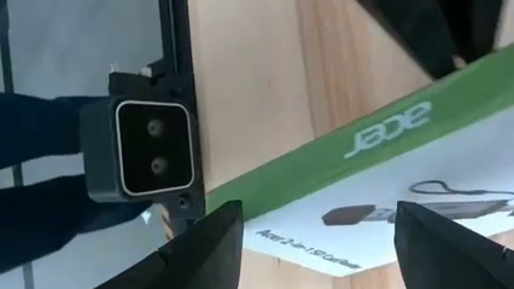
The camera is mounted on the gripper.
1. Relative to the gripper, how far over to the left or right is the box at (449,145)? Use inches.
Close to 0.9 in right.
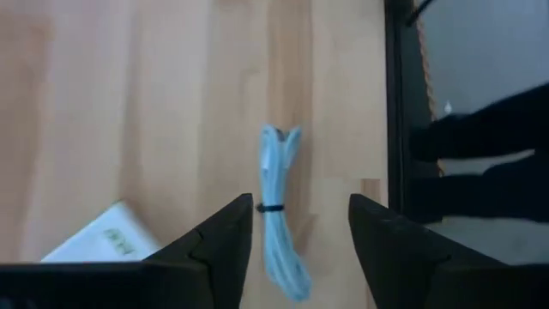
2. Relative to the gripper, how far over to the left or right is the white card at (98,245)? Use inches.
Close to 4.2 in left.
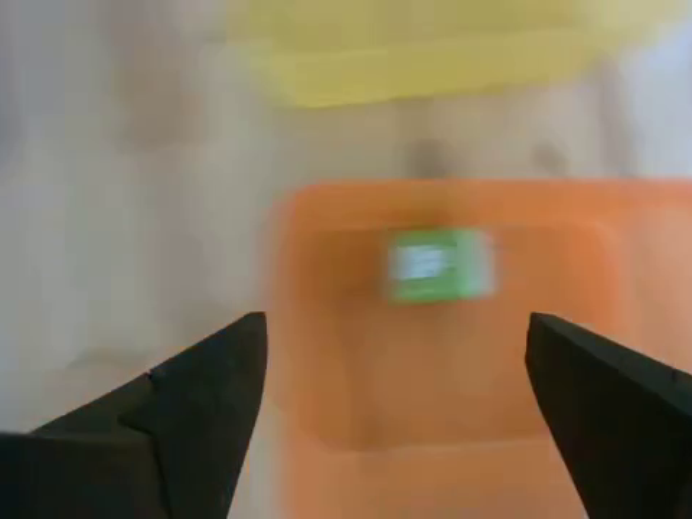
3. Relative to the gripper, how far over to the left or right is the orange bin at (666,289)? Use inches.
Close to 6.0 in right.
